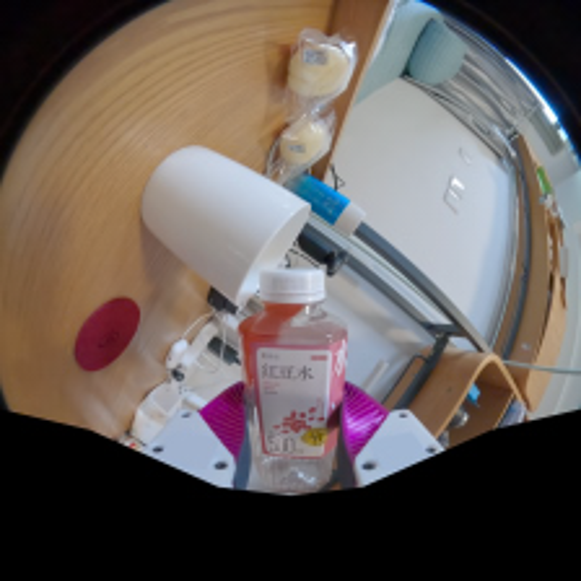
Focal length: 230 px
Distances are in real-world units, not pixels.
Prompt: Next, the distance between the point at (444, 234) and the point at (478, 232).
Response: 22.7 centimetres.

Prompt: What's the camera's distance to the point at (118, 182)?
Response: 8.2 centimetres.

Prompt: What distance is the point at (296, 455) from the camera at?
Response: 10.5 centimetres.

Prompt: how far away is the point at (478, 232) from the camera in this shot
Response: 63.7 centimetres.

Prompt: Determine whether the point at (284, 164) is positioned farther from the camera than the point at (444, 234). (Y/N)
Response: N.

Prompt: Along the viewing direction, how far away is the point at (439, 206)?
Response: 62.6 centimetres.

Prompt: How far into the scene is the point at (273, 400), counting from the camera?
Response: 10.4 centimetres.

